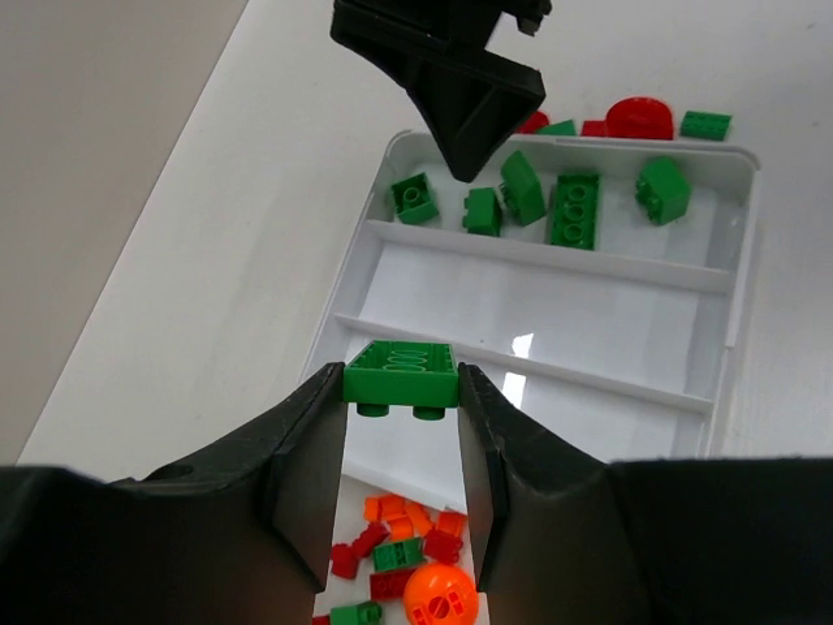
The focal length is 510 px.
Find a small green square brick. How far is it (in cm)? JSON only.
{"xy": [414, 205], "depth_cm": 41.0}
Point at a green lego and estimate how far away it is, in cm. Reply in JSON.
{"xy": [664, 189], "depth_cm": 33.2}
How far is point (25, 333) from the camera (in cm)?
48.2
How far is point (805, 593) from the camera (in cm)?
2.9
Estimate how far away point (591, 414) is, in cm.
33.2
